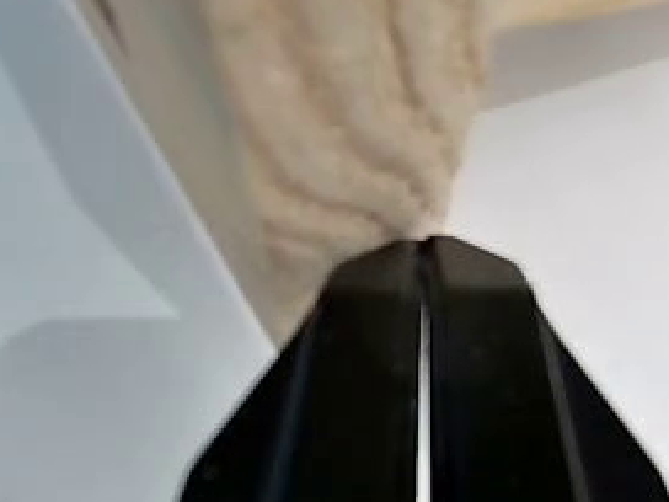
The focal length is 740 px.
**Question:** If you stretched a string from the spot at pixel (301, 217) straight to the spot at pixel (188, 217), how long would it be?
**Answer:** ~8.9 cm.

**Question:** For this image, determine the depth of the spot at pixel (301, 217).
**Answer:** ~8.9 cm.

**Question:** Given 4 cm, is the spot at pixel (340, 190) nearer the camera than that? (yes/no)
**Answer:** No.

